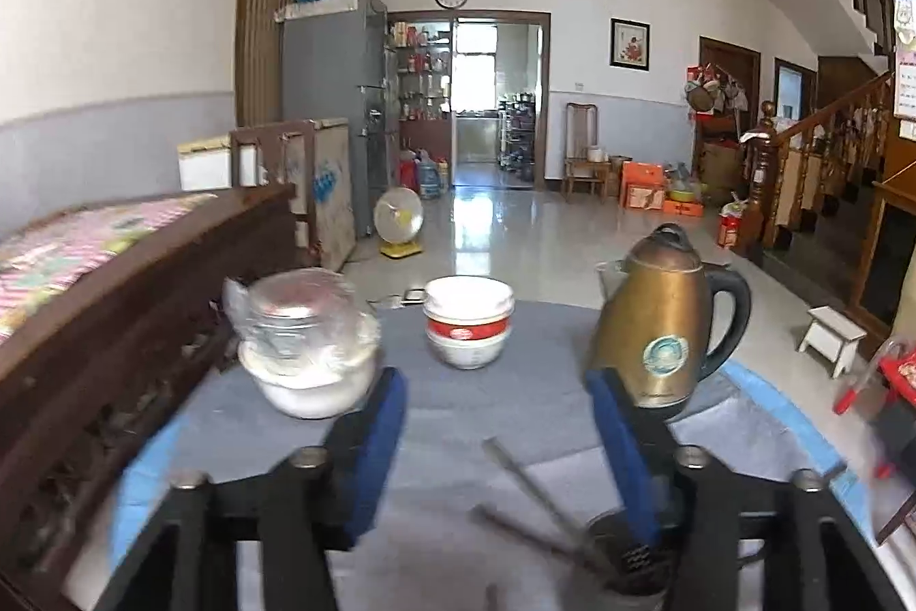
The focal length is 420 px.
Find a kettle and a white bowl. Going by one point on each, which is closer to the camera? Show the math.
Kettle: at (653, 326), depth ≈ 45.0 cm
White bowl: at (461, 354), depth ≈ 54.6 cm
Comparison: 45.0 < 54.6
Answer: kettle
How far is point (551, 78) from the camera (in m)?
4.233
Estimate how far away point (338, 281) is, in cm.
49.4
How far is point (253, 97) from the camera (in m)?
2.164
